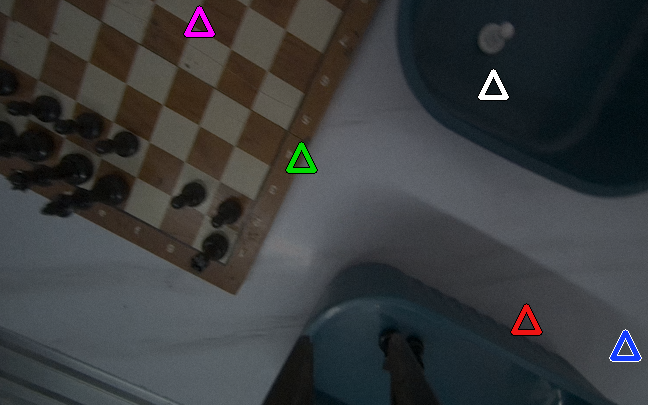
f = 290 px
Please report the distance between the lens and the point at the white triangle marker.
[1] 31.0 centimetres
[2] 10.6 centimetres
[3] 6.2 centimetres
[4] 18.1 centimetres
4
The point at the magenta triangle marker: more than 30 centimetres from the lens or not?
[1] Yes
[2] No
2
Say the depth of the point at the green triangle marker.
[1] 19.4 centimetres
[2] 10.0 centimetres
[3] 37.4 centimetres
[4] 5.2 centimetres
1
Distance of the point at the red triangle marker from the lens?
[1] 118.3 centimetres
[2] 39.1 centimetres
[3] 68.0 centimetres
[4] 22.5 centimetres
4
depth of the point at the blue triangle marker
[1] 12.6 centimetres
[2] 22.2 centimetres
2
